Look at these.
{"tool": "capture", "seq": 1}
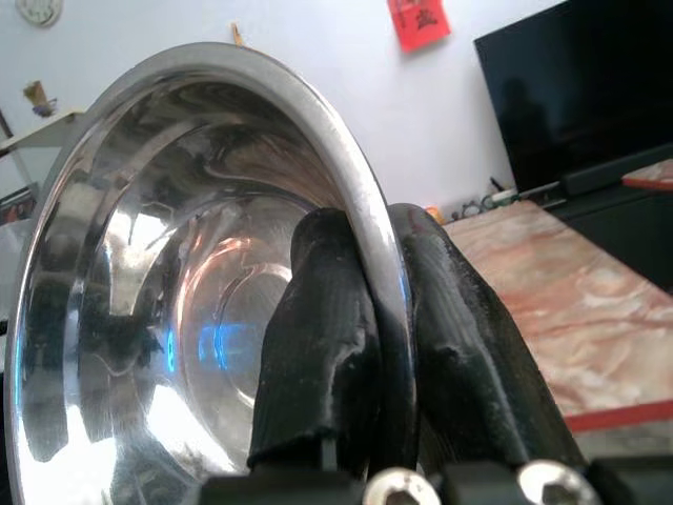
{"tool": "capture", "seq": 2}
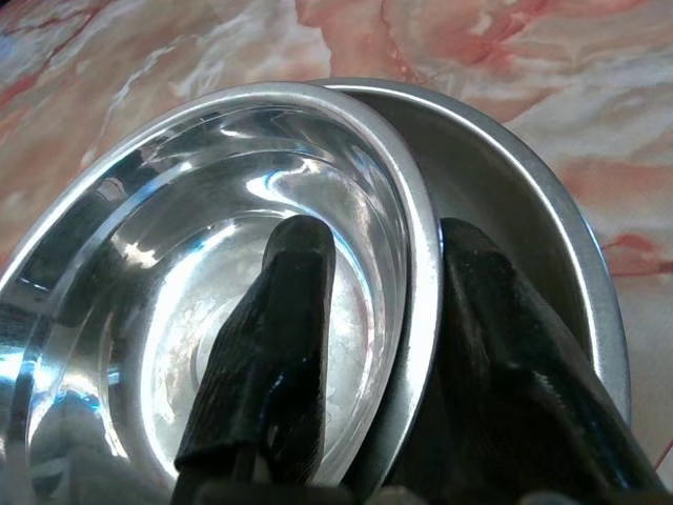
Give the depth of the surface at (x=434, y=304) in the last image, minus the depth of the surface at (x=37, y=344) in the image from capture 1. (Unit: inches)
-2.8 inches

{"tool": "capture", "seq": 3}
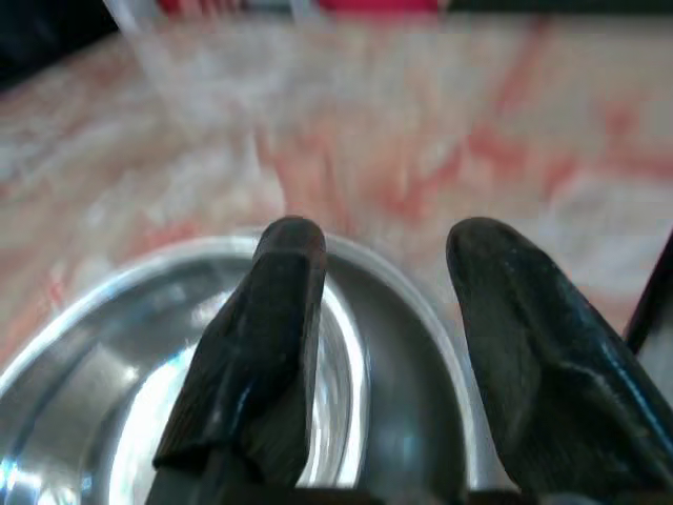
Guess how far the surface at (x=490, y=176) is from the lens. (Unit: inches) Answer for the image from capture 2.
5.1 inches

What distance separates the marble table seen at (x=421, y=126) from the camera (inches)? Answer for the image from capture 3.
11.6 inches

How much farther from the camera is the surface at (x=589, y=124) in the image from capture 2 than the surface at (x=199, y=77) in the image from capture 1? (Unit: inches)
2.4 inches

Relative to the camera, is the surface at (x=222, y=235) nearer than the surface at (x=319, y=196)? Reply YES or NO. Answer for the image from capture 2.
NO

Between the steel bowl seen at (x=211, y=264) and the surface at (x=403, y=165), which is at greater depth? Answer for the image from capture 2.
the steel bowl seen at (x=211, y=264)

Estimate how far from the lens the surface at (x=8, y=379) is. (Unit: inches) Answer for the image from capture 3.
6.3 inches

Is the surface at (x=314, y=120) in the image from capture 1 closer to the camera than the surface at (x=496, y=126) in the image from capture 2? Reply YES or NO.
YES

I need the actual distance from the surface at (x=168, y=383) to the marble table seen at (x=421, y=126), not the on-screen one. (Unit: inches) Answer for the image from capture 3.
8.9 inches

